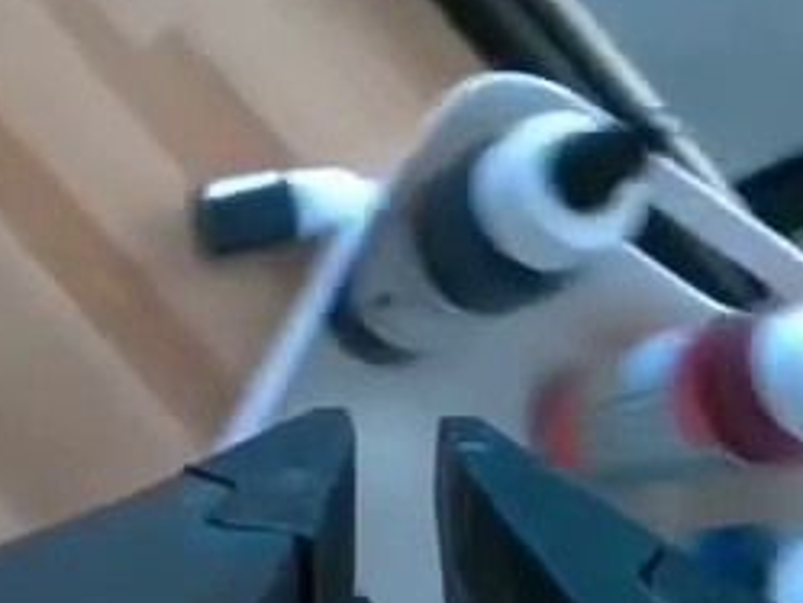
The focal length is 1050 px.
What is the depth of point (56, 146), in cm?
26.3
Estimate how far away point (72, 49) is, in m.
0.27
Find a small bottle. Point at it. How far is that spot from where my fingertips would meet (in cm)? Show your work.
Where the fingertips would meet: at (408, 456), depth ≈ 10.9 cm
Small bottle: at (533, 198), depth ≈ 18.8 cm
Ahead = object depth - fingertip depth = 18.8 - 10.9 = 7.9 cm
Right of the fingertips ≈ 3.0 cm
Down from the fingertips ≈ -3.3 cm
Straight-line distance = √(ahead² + right² + down²) = √(7.9² + 3.0² + (-3.3)²) = 9.1 cm
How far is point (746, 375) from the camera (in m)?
0.21
